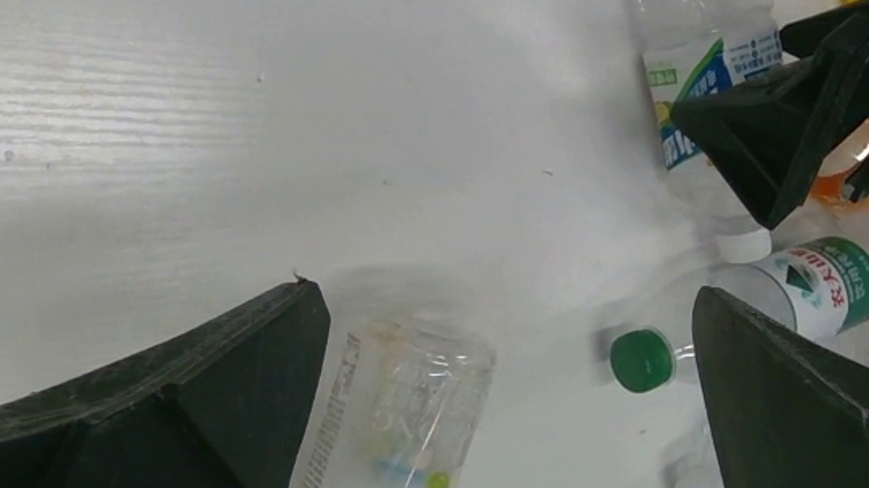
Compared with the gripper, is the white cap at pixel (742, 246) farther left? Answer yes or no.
No

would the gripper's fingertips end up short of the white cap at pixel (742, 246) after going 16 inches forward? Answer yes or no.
No

